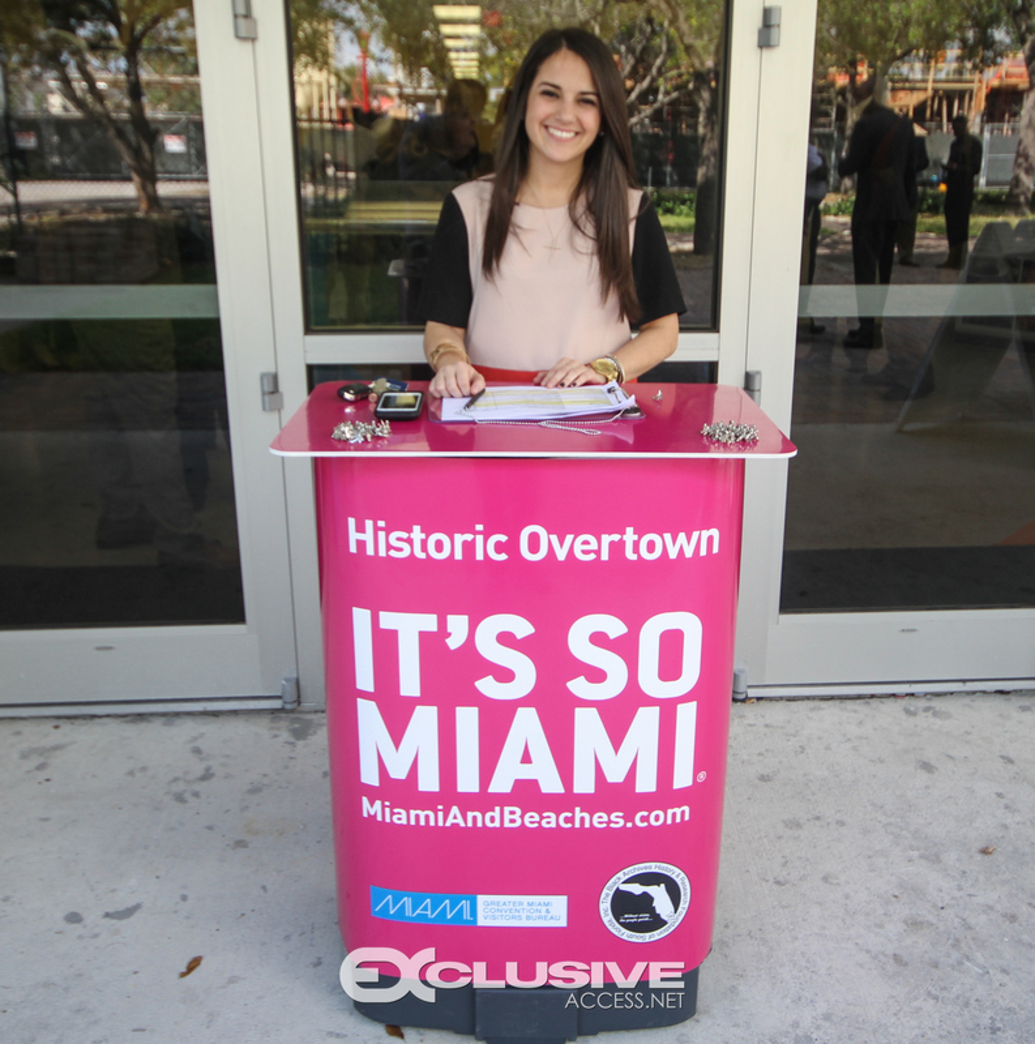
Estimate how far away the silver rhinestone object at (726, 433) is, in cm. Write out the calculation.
Endpoints: (701, 433), (758, 432)
Real span ≈ 9.2 cm
Apparent span = sqrt((758 - 701)^2 + (433 - 432)^2) = 57 px
Focal length ≈ 990 px
Distance from the camera = focal length * real span / apparent span = 990 * 9.2 / 57 = 159.8 cm
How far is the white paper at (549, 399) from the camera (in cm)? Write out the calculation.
Endpoints: (441, 405), (635, 399)
Real span ≈ 34.4 cm
Apparent span = sqrt((635 - 441)^2 + (405 - 399)^2) = 194 px
Distance from the camera = focal length * real span / apparent span = 990 * 34.4 / 194 = 175.5 cm
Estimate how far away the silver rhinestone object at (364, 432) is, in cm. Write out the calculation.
Endpoints: (331, 434), (391, 429)
Real span ≈ 9.8 cm
Apparent span = sqrt((391 - 331)^2 + (434 - 429)^2) = 60 px
Distance from the camera = focal length * real span / apparent span = 990 * 9.8 / 60 = 161.7 cm
